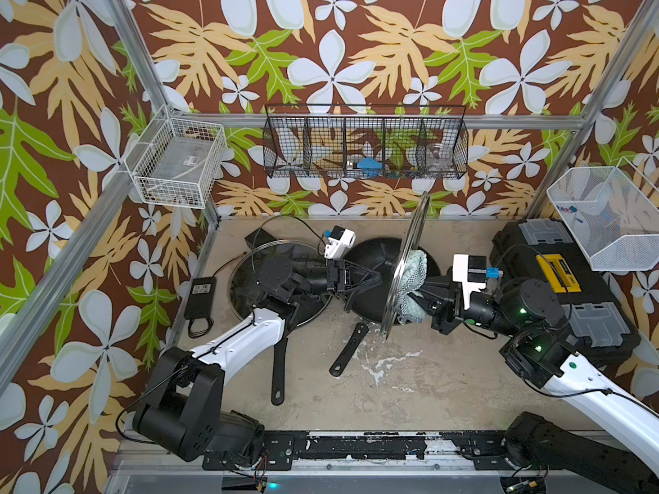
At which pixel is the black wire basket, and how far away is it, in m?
(348, 142), 0.992 m
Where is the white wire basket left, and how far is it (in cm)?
(178, 163), 87.3 cm
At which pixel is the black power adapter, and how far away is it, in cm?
(201, 299), 100.0 cm
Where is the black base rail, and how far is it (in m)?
(487, 451), 0.757 m
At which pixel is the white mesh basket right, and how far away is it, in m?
(620, 222), 0.834 m
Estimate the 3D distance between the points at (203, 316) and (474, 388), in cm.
77.3
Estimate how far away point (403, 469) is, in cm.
74.8
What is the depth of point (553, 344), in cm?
51.6
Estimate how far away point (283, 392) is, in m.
0.746
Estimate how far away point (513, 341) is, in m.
0.524
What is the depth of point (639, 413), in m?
0.441
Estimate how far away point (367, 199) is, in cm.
121.9
